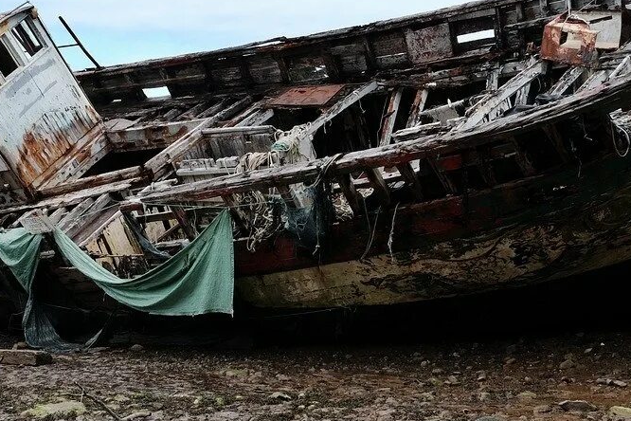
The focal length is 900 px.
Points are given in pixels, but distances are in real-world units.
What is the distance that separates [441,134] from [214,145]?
4.72 meters

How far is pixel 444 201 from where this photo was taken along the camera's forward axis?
29.0 feet

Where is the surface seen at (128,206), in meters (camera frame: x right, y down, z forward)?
(-2.29, -0.05, 10.95)

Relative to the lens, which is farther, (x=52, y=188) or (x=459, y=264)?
(x=52, y=188)

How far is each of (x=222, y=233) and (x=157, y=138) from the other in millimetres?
5147

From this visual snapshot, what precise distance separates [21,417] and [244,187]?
3.13m

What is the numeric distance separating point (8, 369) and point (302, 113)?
237 inches

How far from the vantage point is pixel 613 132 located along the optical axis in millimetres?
8149

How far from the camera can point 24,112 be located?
46.6 ft

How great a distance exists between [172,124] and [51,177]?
2.13 metres

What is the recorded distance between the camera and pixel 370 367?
9.59 meters

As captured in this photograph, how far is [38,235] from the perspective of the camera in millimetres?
11585

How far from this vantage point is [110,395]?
9127 mm

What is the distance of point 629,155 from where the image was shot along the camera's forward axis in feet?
26.6

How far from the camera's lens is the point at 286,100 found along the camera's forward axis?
13954mm

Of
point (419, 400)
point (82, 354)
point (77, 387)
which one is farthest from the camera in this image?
point (82, 354)

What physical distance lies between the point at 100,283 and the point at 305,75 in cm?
566

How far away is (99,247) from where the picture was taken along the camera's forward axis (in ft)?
37.8

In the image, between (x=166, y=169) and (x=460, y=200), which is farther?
(x=166, y=169)

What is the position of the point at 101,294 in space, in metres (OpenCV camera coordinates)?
(-2.79, 1.09, 11.75)

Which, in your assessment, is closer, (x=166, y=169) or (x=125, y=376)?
(x=125, y=376)

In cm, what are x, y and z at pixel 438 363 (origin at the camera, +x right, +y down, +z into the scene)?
(126, 156, 935)

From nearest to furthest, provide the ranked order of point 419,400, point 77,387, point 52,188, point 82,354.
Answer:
point 419,400
point 77,387
point 82,354
point 52,188
